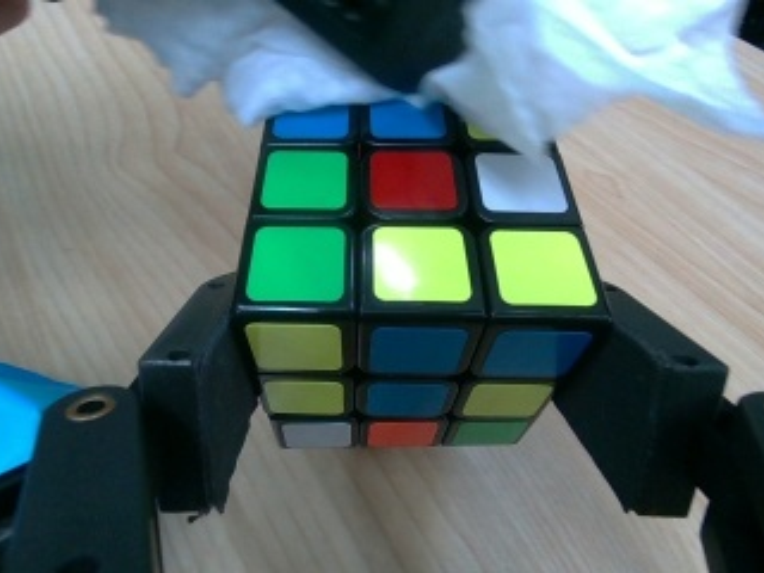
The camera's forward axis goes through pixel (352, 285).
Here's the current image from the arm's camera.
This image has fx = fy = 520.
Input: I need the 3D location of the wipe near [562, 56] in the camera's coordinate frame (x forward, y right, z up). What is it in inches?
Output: (3.0, 1.2, 1.3)
